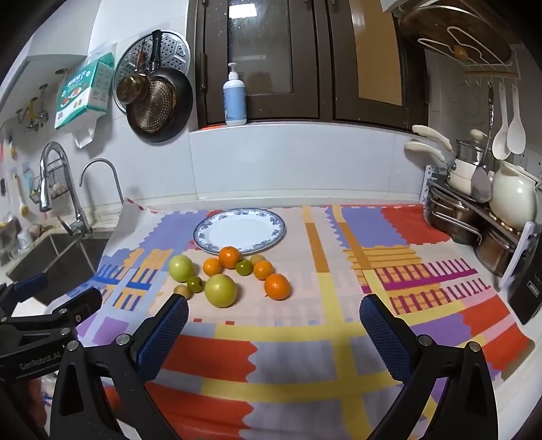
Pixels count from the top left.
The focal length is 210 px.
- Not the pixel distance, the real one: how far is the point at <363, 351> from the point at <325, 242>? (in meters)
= 0.268
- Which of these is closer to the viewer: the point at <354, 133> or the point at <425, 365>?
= point at <425, 365>
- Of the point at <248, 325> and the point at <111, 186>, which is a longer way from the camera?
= point at <111, 186>
